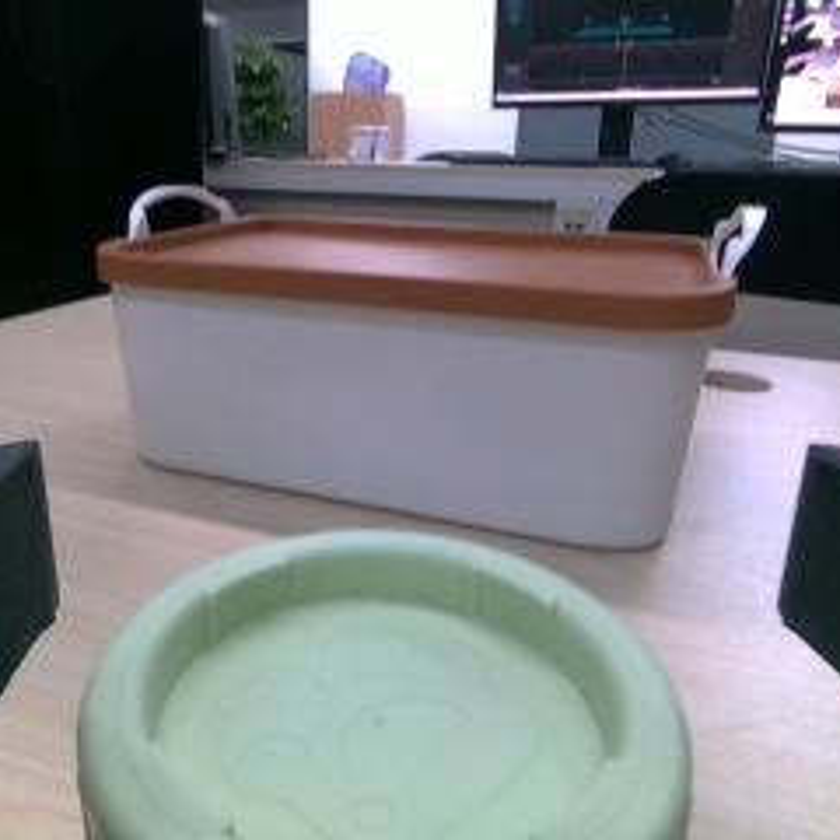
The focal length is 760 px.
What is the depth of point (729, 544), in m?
0.288
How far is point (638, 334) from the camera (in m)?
0.245
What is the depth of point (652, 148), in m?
1.886
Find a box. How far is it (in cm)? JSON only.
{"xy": [442, 372], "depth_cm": 27.6}
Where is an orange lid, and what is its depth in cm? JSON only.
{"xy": [411, 281], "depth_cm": 26.4}
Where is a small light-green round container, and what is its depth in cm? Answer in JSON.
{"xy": [369, 687], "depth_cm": 11.3}
